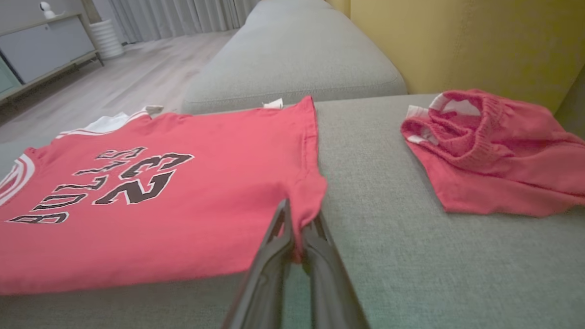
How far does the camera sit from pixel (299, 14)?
About 1.170 meters.
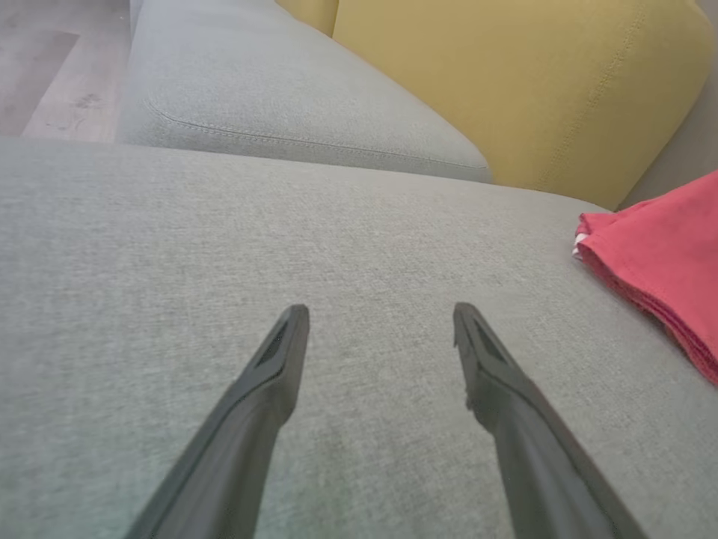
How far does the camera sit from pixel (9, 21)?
About 1.562 meters.
